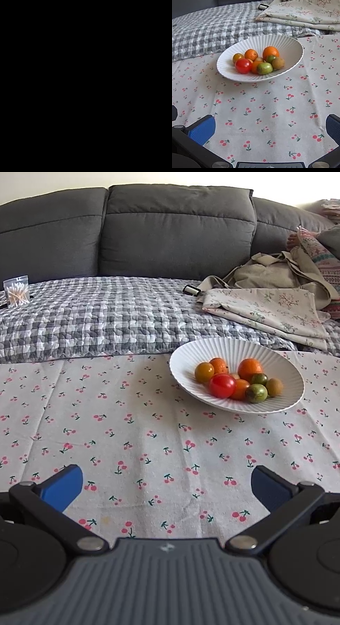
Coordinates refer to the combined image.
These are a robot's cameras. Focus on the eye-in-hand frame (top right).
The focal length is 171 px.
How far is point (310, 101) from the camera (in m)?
0.321
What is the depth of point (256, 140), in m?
0.267
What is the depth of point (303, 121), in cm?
28.4
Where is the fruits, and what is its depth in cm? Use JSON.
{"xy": [258, 62], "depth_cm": 40.1}
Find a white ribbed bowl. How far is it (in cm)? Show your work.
Location: (289, 45)
Opposite edges: (216, 63), (303, 54)
Size in pixels = √((303 - 216)² + (63 - 54)²) = 87 px
Actual size ≈ 21.4 cm
Depth = focal length · actual size / size in pixels = 171 · 21.4 / 87 = 42.1 cm
